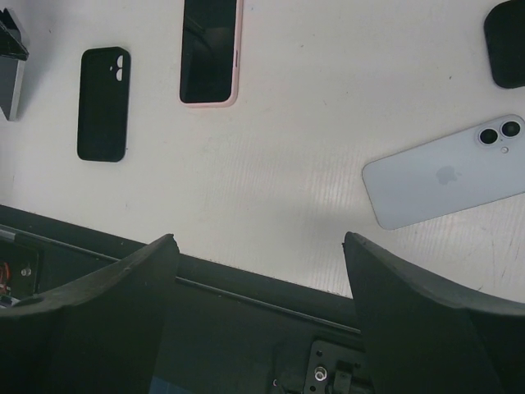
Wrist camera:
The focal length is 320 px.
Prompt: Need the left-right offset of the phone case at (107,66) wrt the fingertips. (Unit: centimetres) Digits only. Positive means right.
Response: -21.1

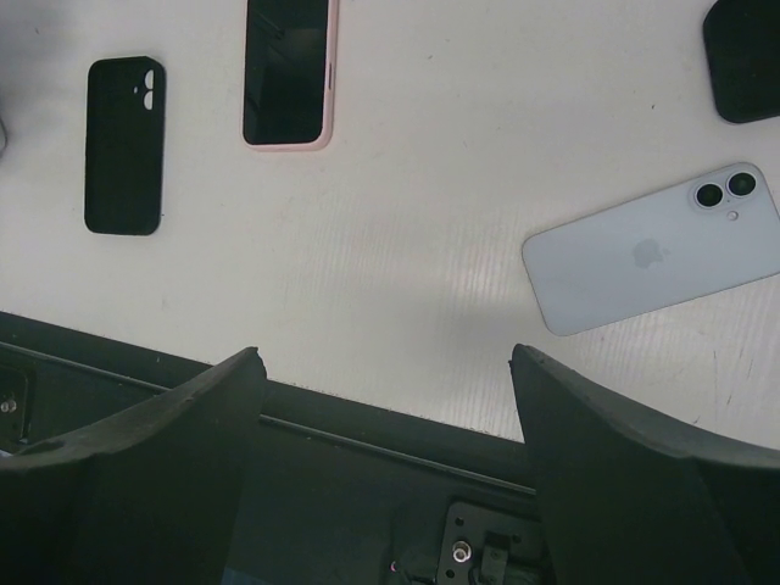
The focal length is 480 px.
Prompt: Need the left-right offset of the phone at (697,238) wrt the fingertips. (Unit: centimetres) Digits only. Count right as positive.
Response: 19.0

